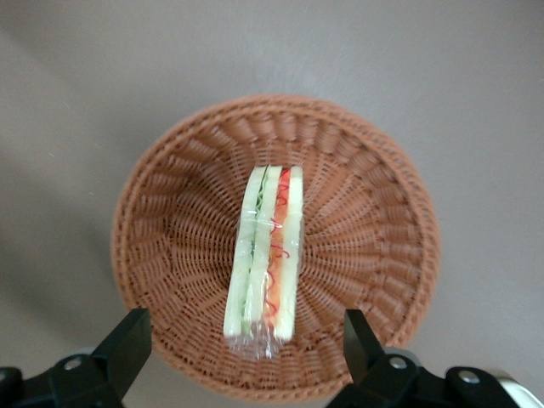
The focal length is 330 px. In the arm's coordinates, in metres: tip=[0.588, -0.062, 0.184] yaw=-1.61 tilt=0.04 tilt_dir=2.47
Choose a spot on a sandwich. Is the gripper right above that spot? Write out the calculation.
Sandwich: at (267, 259)
Where the gripper would land: (260, 255)
Error right in the image ≈ 0.005 m
Error up in the image ≈ -0.004 m
Image right, in the arm's axes = (cos(yaw), sin(yaw)) = (cos(-1.61), sin(-1.61)) = (-0.039, -0.999)
Image up, in the arm's axes = (-sin(yaw), cos(yaw)) = (0.999, -0.039)
Move = error right × image right + error up × image up = 0.005 × (-0.039, -0.999) + (-0.004) × (0.999, -0.039) = (-0.004, -0.005) m
Goal = tip + move = (0.588, -0.062) + (-0.004, -0.005) = (0.584, -0.067) m
Length of the move = √((-0.004)² + (-0.005)²) = 0.006 m
Lined up (within 0.02 m)? 0.006 < 0.02, so yes
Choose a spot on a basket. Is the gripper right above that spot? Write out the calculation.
Basket: at (166, 213)
Where the gripper would land: (260, 255)
Error right in the image ≈ -0.099 m
Error up in the image ≈ 0.015 m
Image right, in the arm's axes = (cos(yaw), sin(yaw)) = (cos(-1.61), sin(-1.61)) = (-0.039, -0.999)
Image up, in the arm's axes = (-sin(yaw), cos(yaw)) = (0.999, -0.039)
Move = error right × image right + error up × image up = -0.099 × (-0.039, -0.999) + 0.015 × (0.999, -0.039) = (0.019, 0.098) m
Goal = tip + move = (0.588, -0.062) + (0.019, 0.098) = (0.607, 0.036) m
Length of the move = √(0.019² + 0.098²) = 0.100 m
Lined up (within 0.02 m)? 0.100 ≥ 0.02, so no
